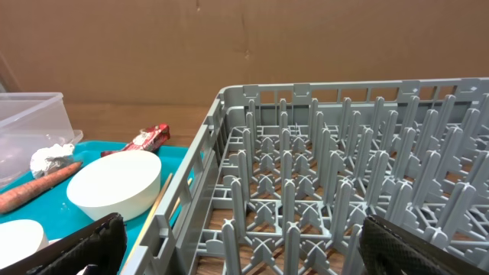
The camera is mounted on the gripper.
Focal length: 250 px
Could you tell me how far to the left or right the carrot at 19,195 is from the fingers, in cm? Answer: In the left-right direction, the carrot at 19,195 is displaced from the claw by 32.5cm to the left.
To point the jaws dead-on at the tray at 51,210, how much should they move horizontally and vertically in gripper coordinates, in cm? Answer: The in-plane displacement from the gripper axis to the tray at 51,210 amounts to 27.4cm to the left and 17.1cm down.
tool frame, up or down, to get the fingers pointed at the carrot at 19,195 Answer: In gripper coordinates, the vertical direction toward the carrot at 19,195 is down.
